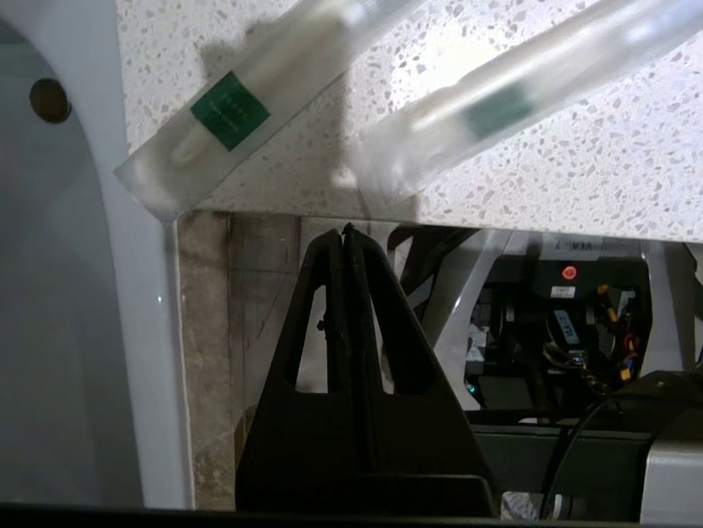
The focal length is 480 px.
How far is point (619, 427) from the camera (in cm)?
30.6
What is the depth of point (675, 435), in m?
0.297
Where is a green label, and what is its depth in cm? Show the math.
Pixel: (226, 108)
Endpoints: (209, 90), (250, 133)
Apparent span = √((250 − 209)² + (133 − 90)²) = 59 px
True span ≈ 2.7 cm
Depth = focal length × true span ÷ apparent span = 480 × 2.7 ÷ 59 = 22.0 cm
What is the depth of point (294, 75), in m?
0.224
